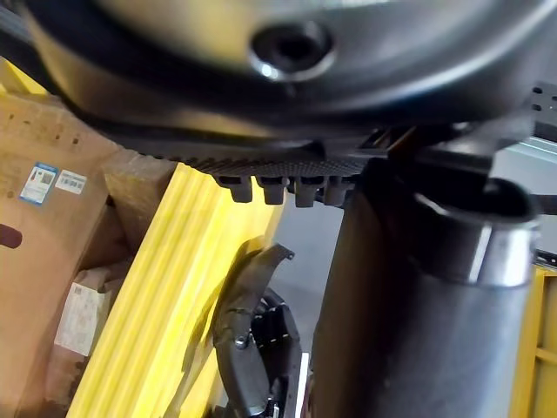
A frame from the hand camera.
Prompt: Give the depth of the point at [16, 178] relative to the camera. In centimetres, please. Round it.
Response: The depth is 36 centimetres.

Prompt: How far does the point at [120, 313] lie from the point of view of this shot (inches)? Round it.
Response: Approximately 7 inches.

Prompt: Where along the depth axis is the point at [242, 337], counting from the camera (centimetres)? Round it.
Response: I'd estimate 25 centimetres.

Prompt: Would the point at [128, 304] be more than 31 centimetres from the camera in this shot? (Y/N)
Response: N

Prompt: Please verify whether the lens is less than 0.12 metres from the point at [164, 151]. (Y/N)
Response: Y

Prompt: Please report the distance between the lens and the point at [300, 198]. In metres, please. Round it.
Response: I'd say 0.11 metres.

